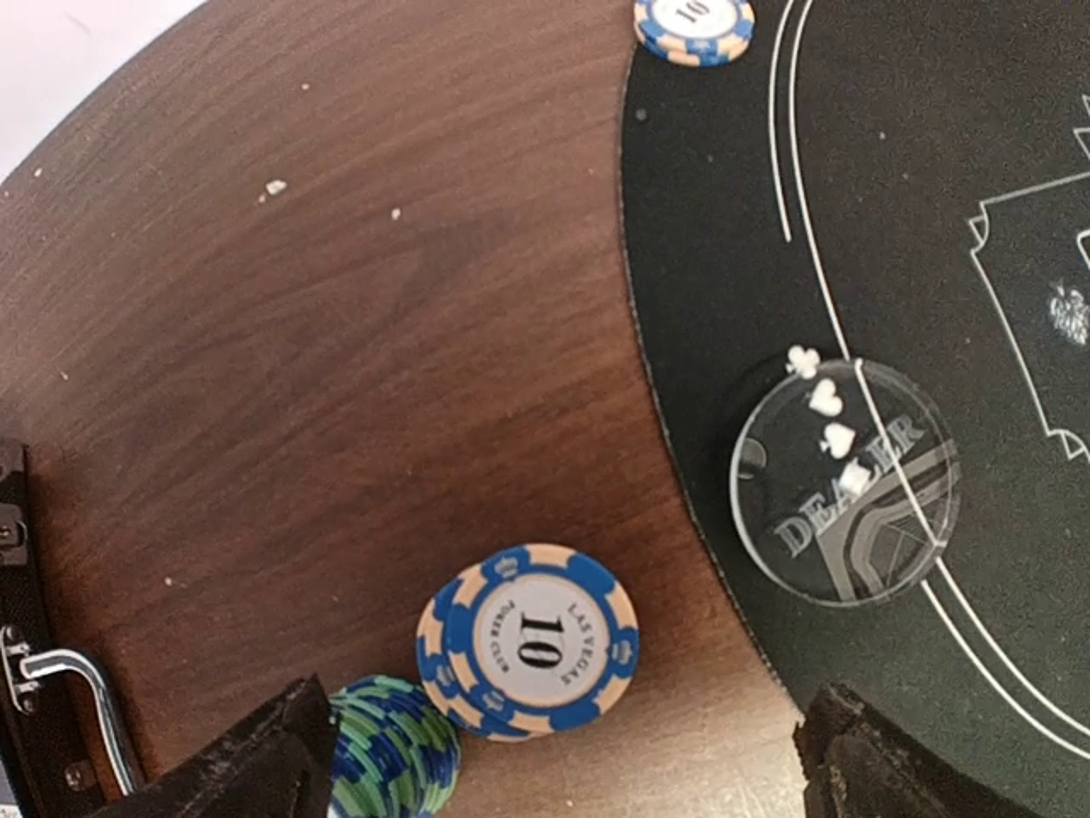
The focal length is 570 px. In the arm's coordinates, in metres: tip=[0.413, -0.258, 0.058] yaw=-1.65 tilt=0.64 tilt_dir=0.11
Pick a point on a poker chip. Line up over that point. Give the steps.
Poker chip: pixel (687, 33)
Going straight down, the gripper lands at: (576, 701)
Gap right in the picture ≈ 0.035 m
Gap up in the picture ≈ 0.187 m
Picture right, in the arm's axes = (cos(yaw), sin(yaw)) = (cos(-1.65), sin(-1.65)) = (-0.079, -0.997)
Picture up, in the arm's axes = (-sin(yaw), cos(yaw)) = (0.997, -0.079)
Move = gap right × picture right + gap up × picture up = 0.035 × (-0.079, -0.997) + 0.187 × (0.997, -0.079) = (0.184, -0.050) m
Target = tip + move = (0.413, -0.258) + (0.184, -0.050) = (0.597, -0.308) m
Length of the move = √(0.184² + (-0.050)²) = 0.191 m
Already lined up (within 0.02 m)? 0.191 ≥ 0.02, so no
